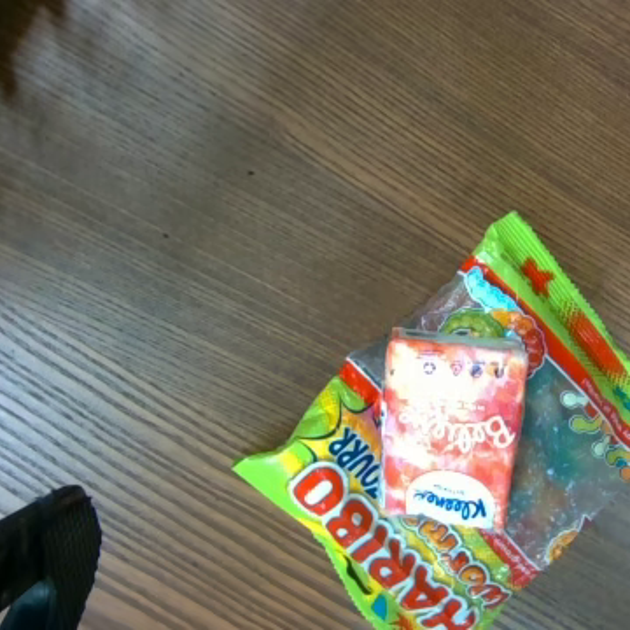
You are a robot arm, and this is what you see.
Question: What forward distance along the gripper's pointing direction separates the fingertips from the Haribo bag at x=429, y=574 in centimeters?
Answer: 10.2 centimeters

Question: Which way is the Haribo bag at x=429, y=574, left or right of the gripper jaws?
Answer: Right

Question: Along the hand's up/down axis, how far is the Haribo bag at x=429, y=574 from the gripper's pointing line in centimeters?
Answer: Down: 13.9 centimeters

